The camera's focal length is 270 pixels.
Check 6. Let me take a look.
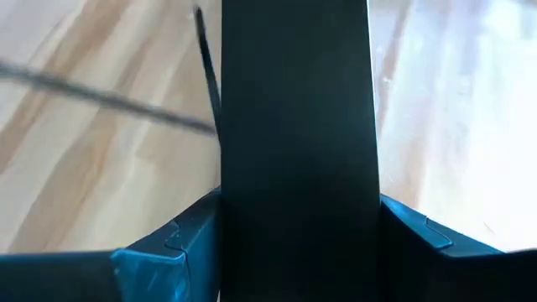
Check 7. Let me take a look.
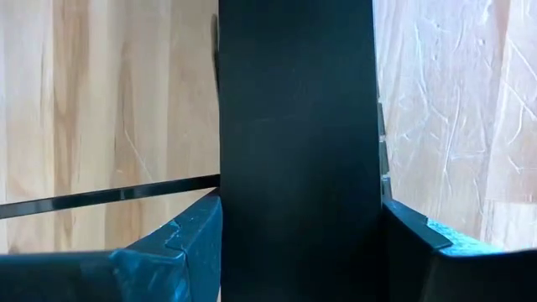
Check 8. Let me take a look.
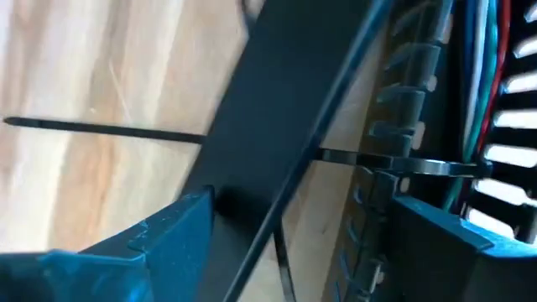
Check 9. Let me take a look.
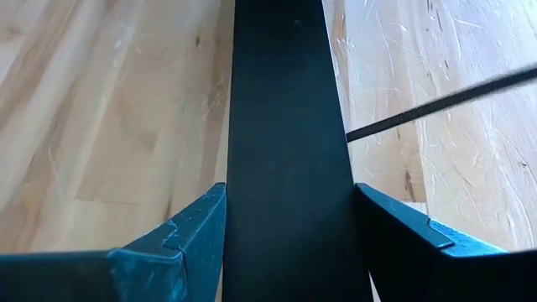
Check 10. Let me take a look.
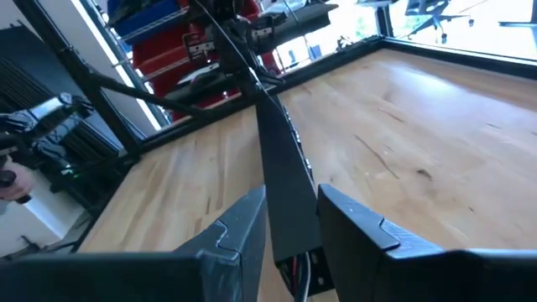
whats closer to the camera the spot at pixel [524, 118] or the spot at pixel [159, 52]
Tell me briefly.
It's the spot at pixel [524, 118].
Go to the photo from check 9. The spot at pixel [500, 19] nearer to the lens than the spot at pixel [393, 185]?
nope
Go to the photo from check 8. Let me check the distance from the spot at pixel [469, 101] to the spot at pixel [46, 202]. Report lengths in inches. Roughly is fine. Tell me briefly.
About 9 inches, straight-line.
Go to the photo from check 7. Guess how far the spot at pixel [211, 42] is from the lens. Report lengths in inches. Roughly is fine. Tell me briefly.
6 inches or so.
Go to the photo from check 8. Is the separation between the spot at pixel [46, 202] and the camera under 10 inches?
yep
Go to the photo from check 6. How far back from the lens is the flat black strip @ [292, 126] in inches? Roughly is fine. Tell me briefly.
Looks like 3 inches.
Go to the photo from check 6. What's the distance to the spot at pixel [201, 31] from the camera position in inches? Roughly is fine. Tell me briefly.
It's roughly 9 inches from the lens.
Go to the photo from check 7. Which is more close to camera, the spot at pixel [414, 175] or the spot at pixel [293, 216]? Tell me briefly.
The spot at pixel [293, 216], it seems.
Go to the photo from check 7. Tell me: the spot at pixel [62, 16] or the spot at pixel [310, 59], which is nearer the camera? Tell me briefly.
I'd say the spot at pixel [310, 59].
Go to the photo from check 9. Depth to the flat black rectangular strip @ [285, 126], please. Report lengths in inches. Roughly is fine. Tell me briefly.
The camera is 4 inches from the flat black rectangular strip @ [285, 126].
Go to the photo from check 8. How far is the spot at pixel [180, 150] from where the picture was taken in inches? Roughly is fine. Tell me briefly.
Roughly 6 inches.
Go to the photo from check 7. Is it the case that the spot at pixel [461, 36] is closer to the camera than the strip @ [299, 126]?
nope
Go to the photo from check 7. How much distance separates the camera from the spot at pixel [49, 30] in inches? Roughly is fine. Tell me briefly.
About 7 inches from the camera.
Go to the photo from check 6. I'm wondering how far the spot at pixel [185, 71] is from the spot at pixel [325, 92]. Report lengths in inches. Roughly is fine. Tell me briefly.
Somewhere around 6 inches.
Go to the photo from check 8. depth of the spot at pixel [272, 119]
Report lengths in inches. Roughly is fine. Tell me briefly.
Roughly 4 inches from the viewpoint.
